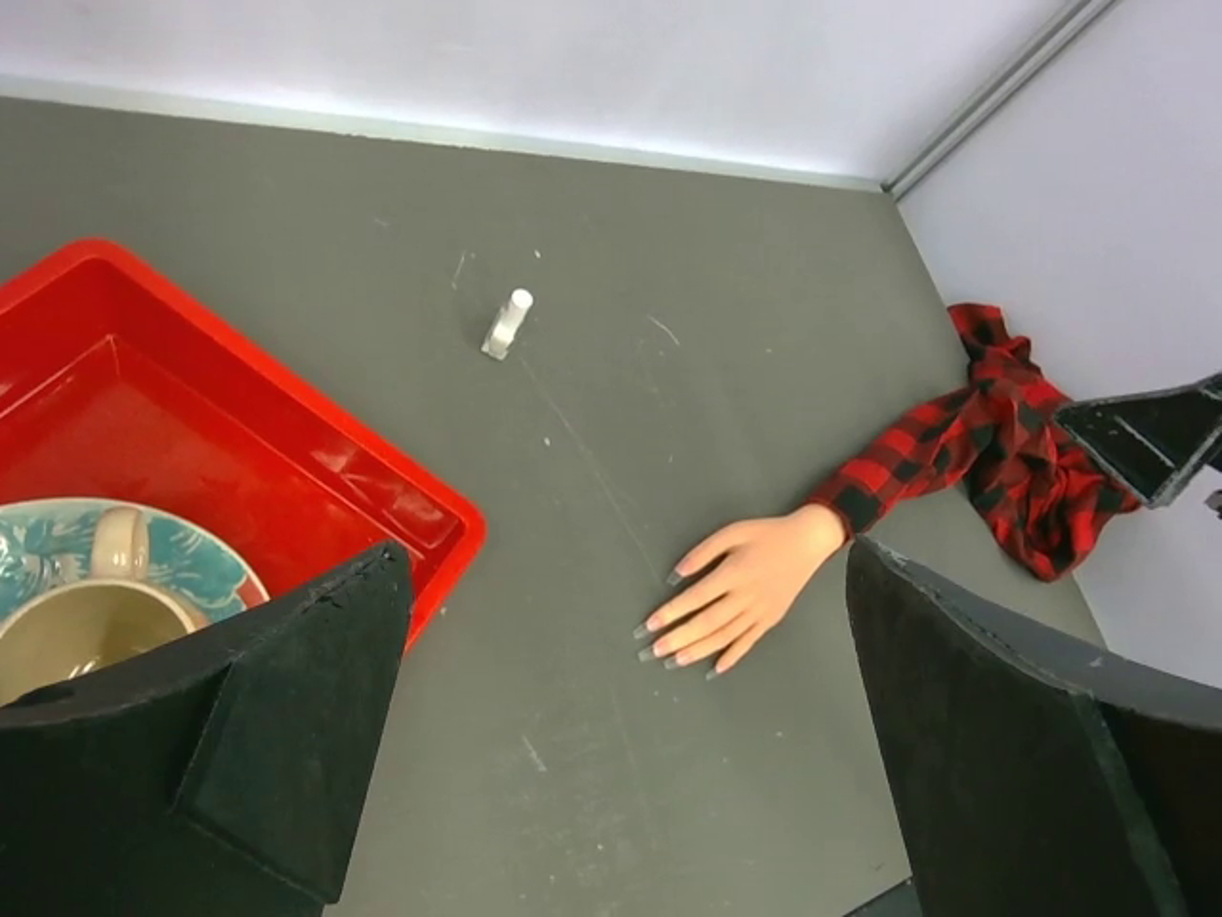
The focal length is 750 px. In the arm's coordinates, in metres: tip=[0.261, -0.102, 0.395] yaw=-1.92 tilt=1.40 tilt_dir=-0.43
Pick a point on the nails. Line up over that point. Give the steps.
Nails: pixel (646, 654)
Going straight down, the gripper lands at: (364, 765)
Offset right in the picture ≈ 0.192 m
Offset up in the picture ≈ 0.090 m
Picture right, in the arm's axes = (cos(yaw), sin(yaw)) = (cos(-1.92), sin(-1.92)) = (-0.342, -0.940)
Picture up, in the arm's axes = (-sin(yaw), cos(yaw)) = (0.940, -0.342)
Move = offset right × picture right + offset up × picture up = 0.192 × (-0.342, -0.940) + 0.090 × (0.940, -0.342) = (0.019, -0.211) m
New position = tip + move = (0.261, -0.102) + (0.019, -0.211) = (0.280, -0.313) m
Length of the move = √(0.019² + (-0.211)²) = 0.212 m
Already lined up (within 0.02 m)? 0.212 ≥ 0.02, so no
